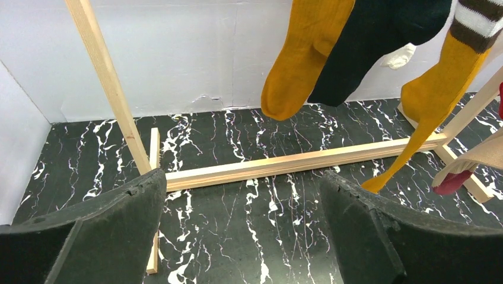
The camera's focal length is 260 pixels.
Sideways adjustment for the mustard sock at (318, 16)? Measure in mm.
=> 96 mm right.
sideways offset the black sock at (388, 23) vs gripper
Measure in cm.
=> 15.8 cm right.
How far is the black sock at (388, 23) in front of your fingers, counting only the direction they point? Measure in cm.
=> 19.8 cm.
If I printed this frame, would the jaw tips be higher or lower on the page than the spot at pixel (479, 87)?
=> Lower.
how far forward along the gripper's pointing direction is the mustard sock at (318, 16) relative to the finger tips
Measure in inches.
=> 10.1 in.
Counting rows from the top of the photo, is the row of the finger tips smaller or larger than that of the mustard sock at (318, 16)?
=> Larger.
